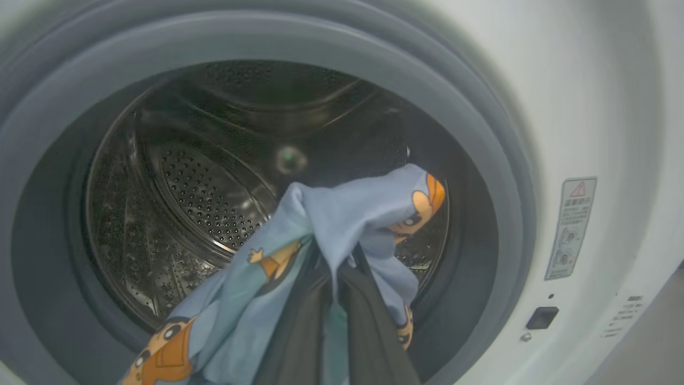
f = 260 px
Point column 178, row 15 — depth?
0.085 m

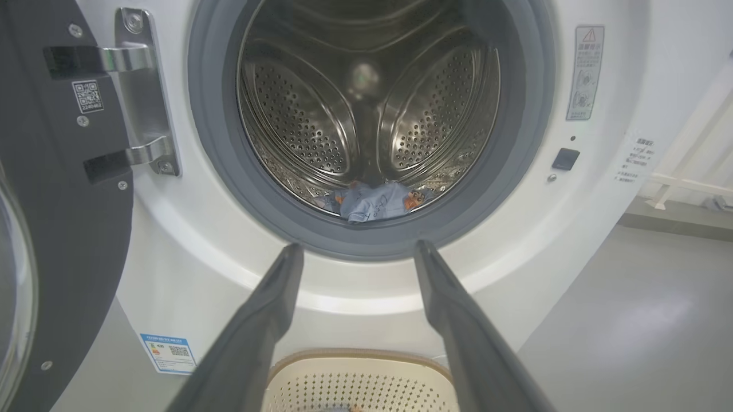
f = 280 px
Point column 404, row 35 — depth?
0.491 m

